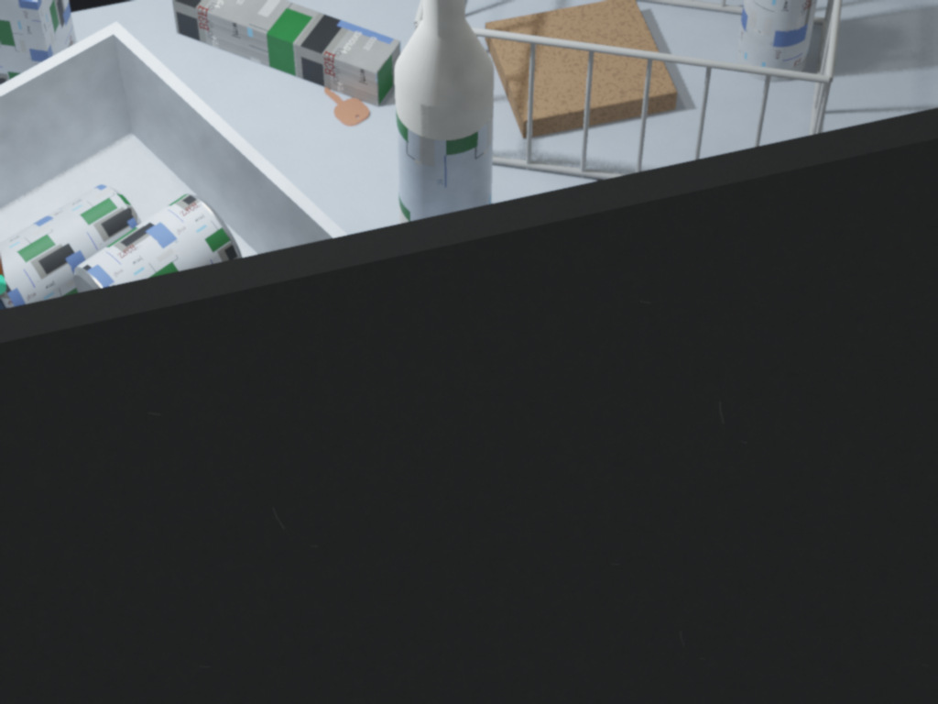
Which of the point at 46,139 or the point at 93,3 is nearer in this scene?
the point at 46,139

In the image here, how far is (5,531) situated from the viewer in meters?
1.090

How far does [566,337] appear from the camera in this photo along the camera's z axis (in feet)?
3.603

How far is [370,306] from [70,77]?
0.750 metres

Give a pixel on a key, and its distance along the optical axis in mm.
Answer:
[348, 109], 1810 mm

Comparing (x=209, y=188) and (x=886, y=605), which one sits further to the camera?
(x=209, y=188)

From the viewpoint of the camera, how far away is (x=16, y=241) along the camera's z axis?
64.15 inches

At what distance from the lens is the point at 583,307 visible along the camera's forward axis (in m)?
1.082

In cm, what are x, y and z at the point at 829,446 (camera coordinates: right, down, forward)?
(21.9, 5.8, 126.4)

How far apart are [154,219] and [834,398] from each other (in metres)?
0.582

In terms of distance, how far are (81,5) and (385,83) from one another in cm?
55.7

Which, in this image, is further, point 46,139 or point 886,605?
point 46,139

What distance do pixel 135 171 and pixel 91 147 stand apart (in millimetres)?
44

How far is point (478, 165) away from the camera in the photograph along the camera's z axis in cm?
162.6

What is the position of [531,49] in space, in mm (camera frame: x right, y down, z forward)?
(50, -241, 1660)

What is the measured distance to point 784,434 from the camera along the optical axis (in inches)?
48.73

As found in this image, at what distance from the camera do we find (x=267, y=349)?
40.70 inches

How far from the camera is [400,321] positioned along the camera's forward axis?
104.6cm
